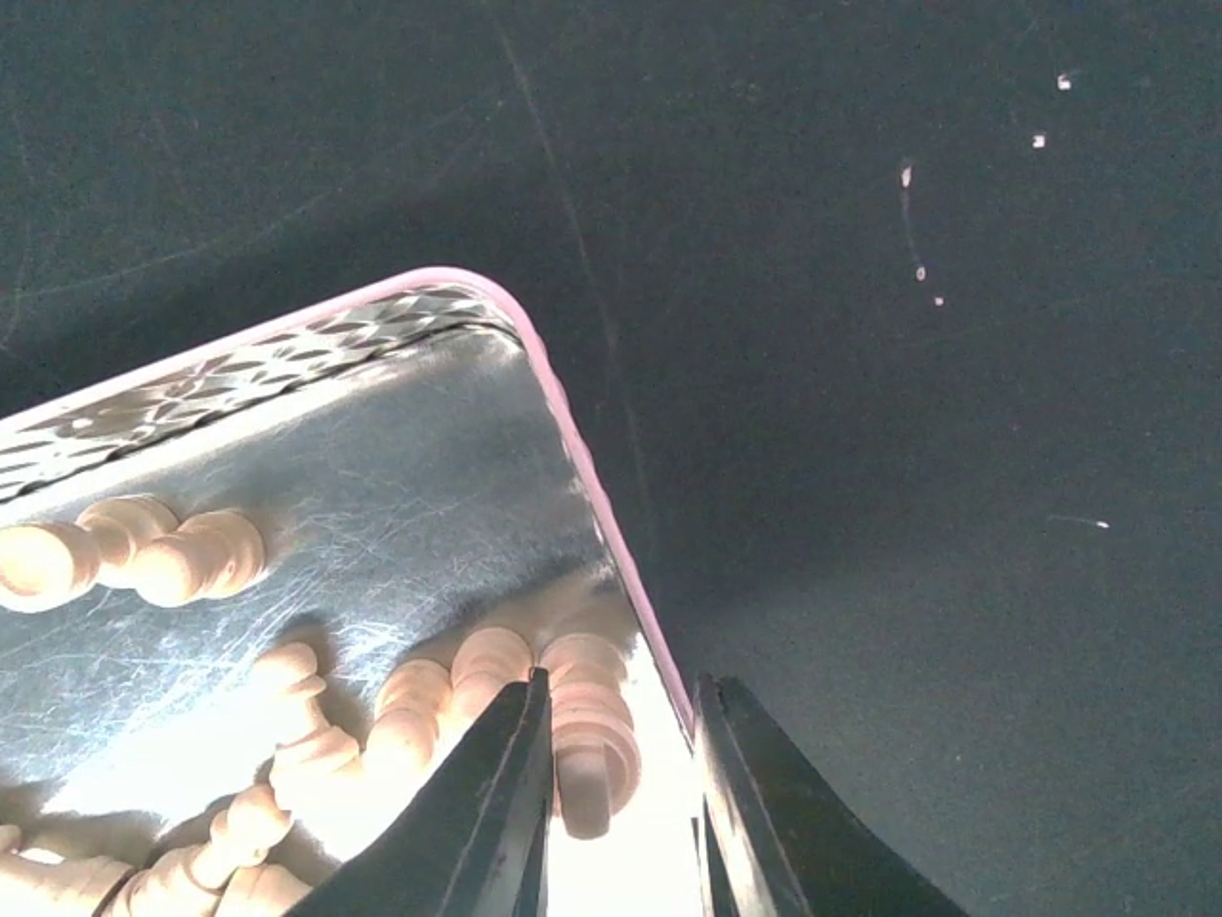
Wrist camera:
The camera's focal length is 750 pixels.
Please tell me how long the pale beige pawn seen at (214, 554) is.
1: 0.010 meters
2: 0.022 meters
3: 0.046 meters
2
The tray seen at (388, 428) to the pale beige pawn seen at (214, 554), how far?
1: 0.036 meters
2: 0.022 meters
1
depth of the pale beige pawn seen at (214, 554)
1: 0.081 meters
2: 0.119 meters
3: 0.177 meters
2
